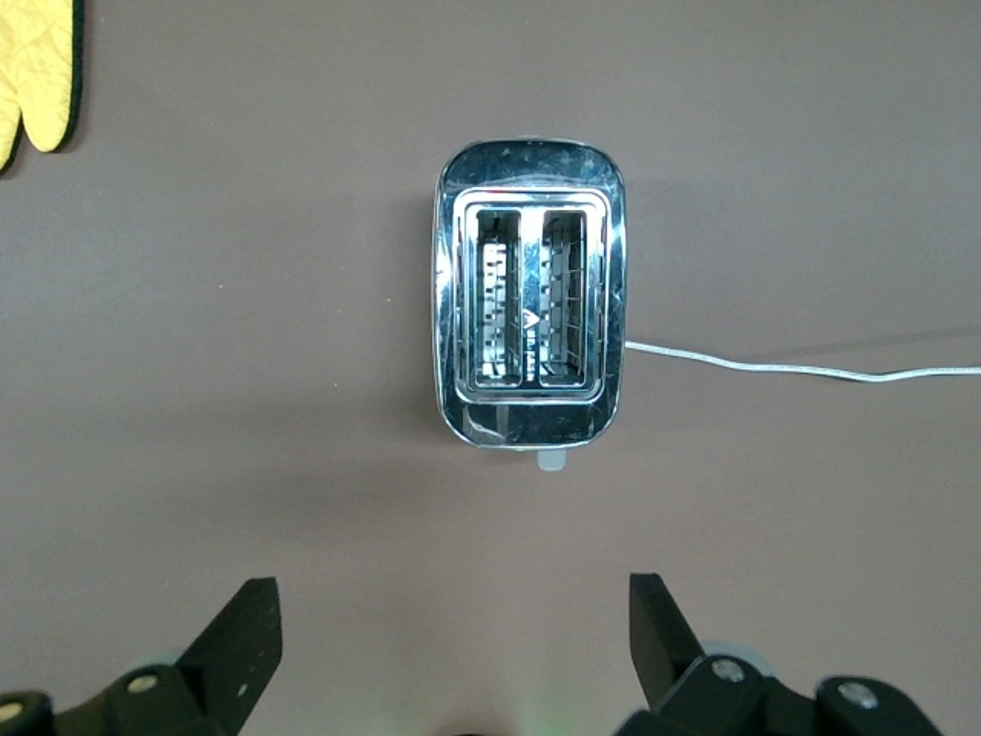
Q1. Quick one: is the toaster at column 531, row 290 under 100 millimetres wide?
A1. no

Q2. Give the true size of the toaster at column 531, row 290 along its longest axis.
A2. In the real world, the longest dimension of the toaster at column 531, row 290 is about 246 millimetres.

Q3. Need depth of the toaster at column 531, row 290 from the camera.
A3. The estimated depth of the toaster at column 531, row 290 from the camera is 477 millimetres.

